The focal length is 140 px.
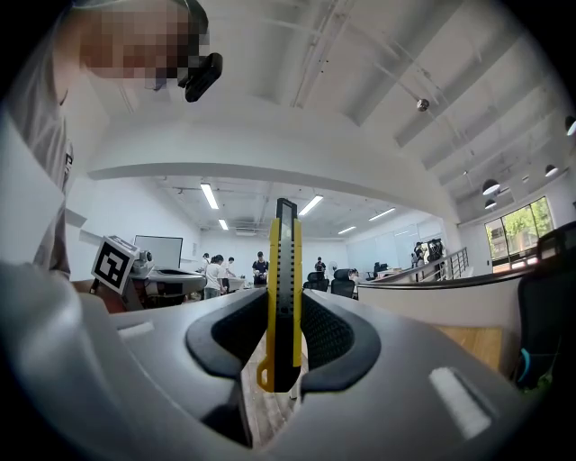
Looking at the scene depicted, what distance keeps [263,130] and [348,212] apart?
6000mm

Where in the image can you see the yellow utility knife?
(283, 287)

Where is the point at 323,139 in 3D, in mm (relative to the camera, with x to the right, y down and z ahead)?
(494, -1212, 1649)

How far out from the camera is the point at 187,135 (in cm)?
114.1

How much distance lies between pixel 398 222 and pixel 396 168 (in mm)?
4034

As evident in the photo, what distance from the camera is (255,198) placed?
451.3cm

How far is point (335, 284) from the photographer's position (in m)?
2.051

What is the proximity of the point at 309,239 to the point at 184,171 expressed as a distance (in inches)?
243.65

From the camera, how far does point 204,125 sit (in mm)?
1229

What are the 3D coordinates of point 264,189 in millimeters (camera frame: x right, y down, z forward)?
(-718, -1153, 4047)

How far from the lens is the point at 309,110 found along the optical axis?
179.3 centimetres

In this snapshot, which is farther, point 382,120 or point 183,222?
point 183,222

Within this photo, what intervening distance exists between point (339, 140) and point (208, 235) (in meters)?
6.807

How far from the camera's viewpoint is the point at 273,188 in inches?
162.04

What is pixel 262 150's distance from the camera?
131.7cm

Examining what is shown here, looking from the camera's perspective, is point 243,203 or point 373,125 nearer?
point 373,125

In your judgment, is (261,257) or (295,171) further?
(261,257)

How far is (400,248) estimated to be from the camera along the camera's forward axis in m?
4.697
